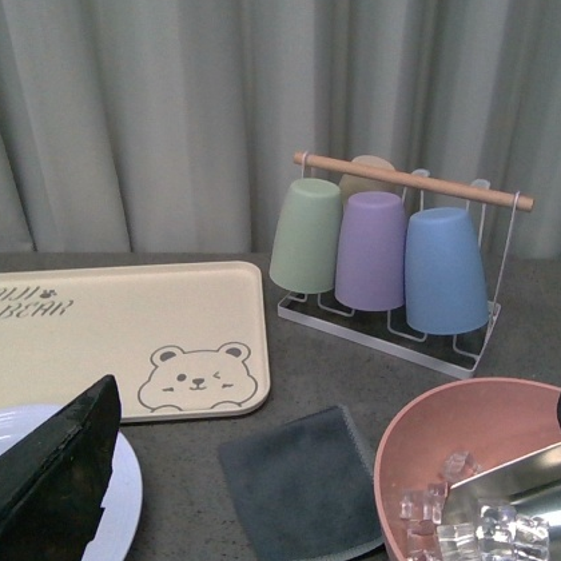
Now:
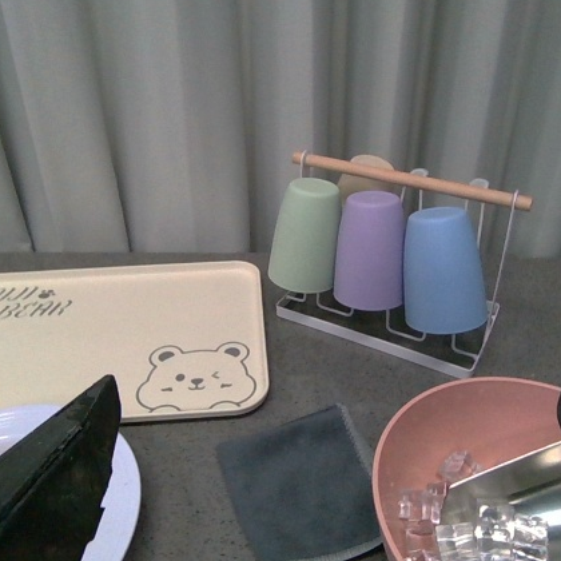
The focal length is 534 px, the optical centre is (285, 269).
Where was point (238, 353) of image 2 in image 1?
[239, 353]
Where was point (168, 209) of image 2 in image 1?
[170, 209]
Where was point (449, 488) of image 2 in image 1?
[450, 488]
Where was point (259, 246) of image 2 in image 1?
[261, 246]
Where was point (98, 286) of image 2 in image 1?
[99, 286]
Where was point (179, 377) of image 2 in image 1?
[180, 377]
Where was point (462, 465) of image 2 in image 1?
[463, 465]
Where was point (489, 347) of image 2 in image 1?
[490, 348]
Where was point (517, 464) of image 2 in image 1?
[518, 464]
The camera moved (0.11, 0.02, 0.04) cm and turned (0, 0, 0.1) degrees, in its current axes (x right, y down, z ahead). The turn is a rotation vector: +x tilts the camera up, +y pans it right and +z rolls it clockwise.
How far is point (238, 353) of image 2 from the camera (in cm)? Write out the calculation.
In image 1: (239, 353)
Lens distortion: small
Without the rotation = (239, 353) rotated by (0, 0, -0.1) degrees = (239, 353)
Parallax in x = 239 - 238 = 1 px, too small to triangulate
Estimated depth ≈ 57.2 cm
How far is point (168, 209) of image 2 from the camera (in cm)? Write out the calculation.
In image 1: (170, 209)
Lens distortion: small
Without the rotation = (170, 209) rotated by (0, 0, -0.1) degrees = (170, 209)
Parallax in x = 170 - 168 = 2 px, too small to triangulate
Estimated depth ≈ 73.9 cm
